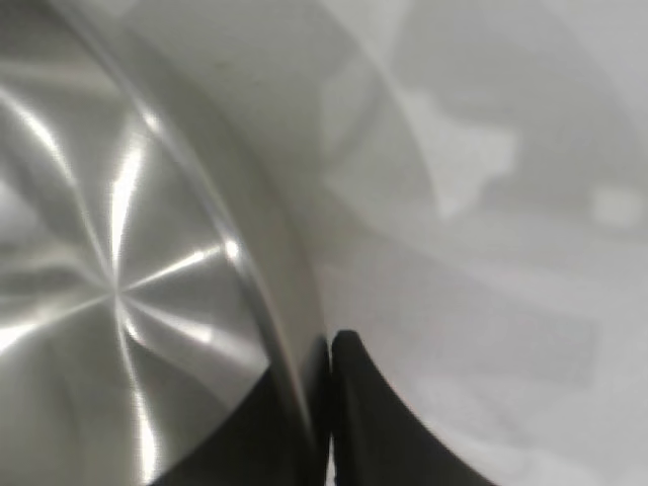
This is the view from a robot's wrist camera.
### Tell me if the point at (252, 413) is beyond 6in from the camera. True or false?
false

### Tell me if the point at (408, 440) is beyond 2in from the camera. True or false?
true

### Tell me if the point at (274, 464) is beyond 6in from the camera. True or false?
false

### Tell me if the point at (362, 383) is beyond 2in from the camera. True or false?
true

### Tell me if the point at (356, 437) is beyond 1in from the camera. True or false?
true

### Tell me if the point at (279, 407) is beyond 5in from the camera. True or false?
false

